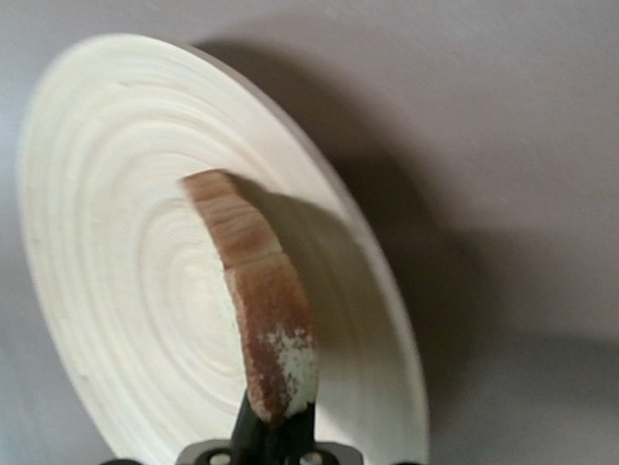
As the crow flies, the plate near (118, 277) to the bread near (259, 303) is 24.2 centimeters.
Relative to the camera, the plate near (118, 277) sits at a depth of 35.3 centimeters.
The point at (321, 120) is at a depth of 23.0 centimeters.
